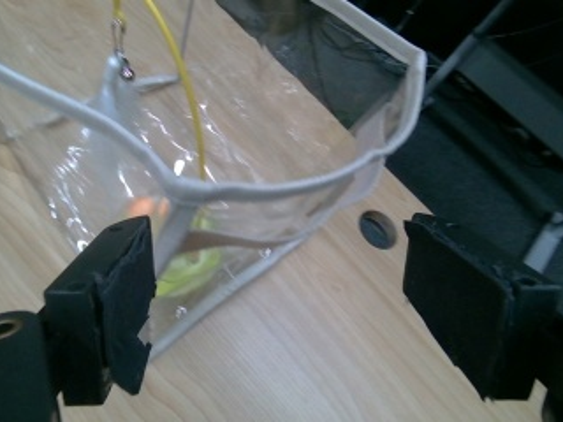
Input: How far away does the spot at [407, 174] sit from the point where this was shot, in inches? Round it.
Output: 61
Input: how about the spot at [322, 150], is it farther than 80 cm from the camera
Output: No
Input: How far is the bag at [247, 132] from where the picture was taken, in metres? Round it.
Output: 0.44
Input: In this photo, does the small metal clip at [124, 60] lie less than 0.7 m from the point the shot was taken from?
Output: Yes
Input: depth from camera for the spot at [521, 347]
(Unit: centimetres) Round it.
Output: 7
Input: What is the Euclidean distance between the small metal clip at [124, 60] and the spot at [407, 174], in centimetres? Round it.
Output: 131
